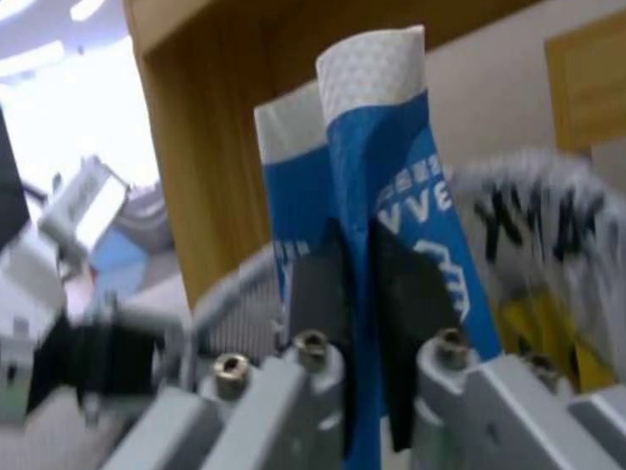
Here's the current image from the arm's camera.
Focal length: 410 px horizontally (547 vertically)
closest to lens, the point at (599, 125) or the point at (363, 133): The point at (363, 133)
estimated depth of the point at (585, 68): 392 millimetres
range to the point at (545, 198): 149 millimetres
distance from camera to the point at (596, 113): 394 millimetres
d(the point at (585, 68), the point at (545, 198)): 322 millimetres
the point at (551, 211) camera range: 149 millimetres
